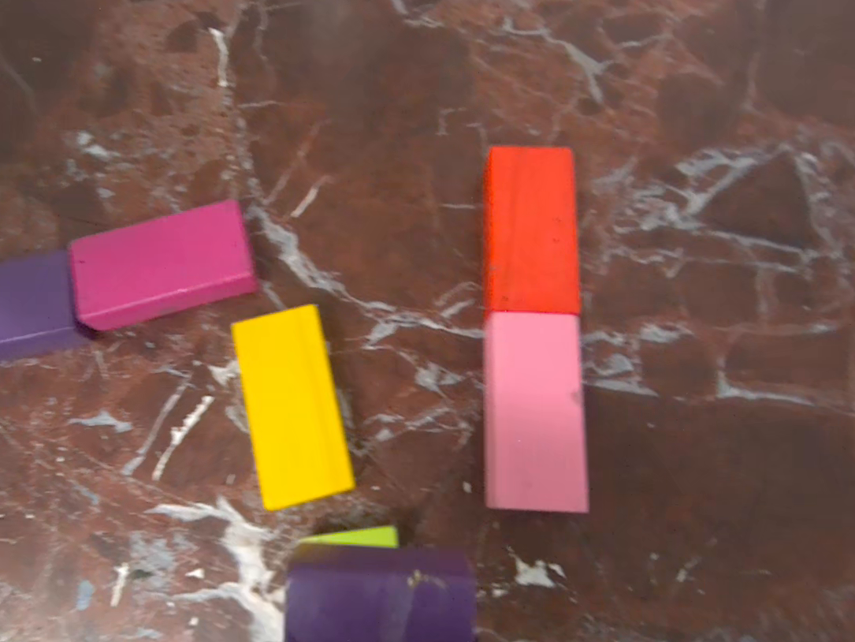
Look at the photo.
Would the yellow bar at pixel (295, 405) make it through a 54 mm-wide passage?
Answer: yes
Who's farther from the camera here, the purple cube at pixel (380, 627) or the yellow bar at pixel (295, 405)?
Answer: The yellow bar is further away.
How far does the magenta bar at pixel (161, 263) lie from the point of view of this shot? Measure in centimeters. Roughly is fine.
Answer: About 18 cm.
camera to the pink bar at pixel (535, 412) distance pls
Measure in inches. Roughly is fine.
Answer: Somewhere near 7 in.
